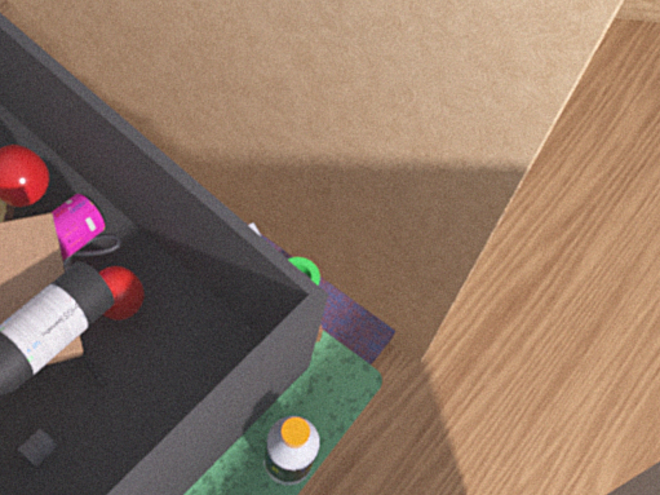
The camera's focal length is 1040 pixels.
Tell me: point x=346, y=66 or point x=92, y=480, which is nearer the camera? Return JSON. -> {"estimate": "point x=92, y=480"}
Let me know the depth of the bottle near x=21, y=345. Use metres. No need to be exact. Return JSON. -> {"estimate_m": 1.0}
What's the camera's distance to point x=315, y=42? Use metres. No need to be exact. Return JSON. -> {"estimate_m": 1.4}
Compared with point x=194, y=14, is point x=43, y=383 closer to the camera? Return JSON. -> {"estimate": true}
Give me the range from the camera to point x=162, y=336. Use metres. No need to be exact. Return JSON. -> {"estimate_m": 1.2}
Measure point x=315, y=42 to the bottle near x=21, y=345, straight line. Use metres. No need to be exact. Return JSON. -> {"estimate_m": 0.6}
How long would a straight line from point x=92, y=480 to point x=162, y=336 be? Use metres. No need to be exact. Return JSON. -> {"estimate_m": 0.2}
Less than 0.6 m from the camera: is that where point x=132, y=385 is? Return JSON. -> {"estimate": false}
